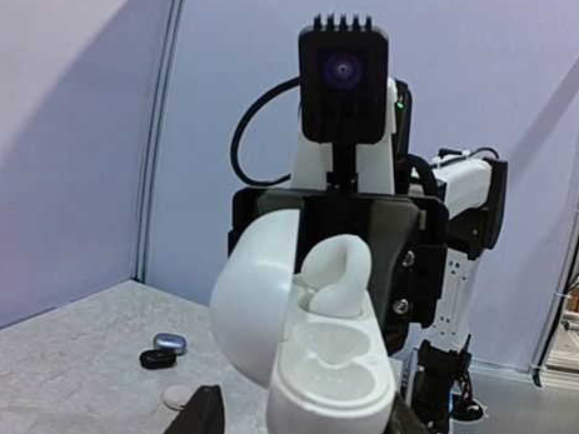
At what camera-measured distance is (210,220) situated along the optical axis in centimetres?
103.7

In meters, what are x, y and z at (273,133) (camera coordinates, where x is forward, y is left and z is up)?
(0.955, 0.037, 0.190)

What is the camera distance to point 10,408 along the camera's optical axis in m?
0.482

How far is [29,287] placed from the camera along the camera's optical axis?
2.472ft

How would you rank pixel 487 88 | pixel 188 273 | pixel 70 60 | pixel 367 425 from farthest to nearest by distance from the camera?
pixel 188 273
pixel 487 88
pixel 70 60
pixel 367 425

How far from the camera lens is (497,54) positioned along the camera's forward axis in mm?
777

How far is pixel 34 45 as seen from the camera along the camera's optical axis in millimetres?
636

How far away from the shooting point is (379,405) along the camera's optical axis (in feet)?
0.232

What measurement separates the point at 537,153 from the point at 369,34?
2.604ft

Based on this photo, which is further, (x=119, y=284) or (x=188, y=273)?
(x=188, y=273)

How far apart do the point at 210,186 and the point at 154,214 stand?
7.52 inches

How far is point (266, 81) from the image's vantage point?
948 mm

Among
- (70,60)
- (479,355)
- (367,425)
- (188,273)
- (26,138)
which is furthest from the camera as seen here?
(188,273)

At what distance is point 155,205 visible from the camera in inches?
42.89

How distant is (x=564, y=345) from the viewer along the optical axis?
38.75 inches

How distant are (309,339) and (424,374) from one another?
687 mm

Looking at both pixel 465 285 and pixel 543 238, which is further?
pixel 543 238

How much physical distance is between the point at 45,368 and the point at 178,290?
1.689ft

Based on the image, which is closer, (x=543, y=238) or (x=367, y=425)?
(x=367, y=425)

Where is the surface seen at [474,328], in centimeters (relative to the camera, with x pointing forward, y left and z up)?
(86.6, -40.8, -25.2)

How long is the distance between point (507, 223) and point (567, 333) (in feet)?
1.880

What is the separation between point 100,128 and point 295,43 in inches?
18.93

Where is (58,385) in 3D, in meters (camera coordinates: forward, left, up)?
(0.569, 0.361, -0.270)
